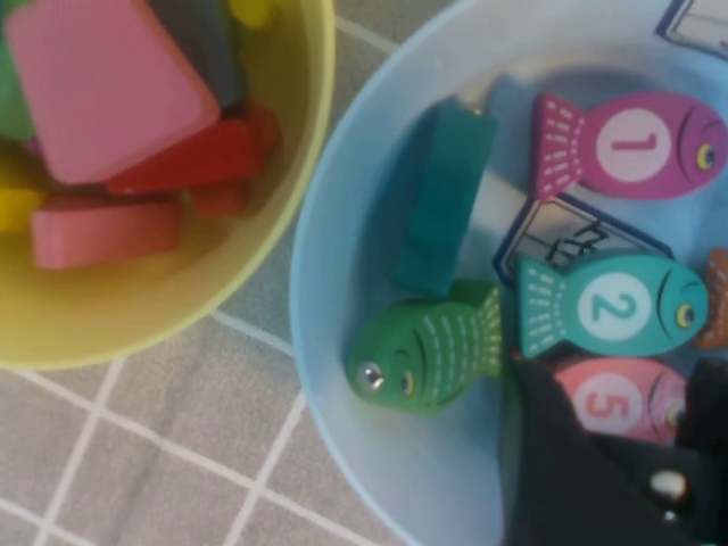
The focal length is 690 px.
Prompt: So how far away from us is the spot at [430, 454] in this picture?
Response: 15.5 cm

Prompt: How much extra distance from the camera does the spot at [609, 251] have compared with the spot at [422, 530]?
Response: 2.2 cm

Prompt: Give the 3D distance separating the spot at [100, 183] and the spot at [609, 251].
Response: 11.5 cm

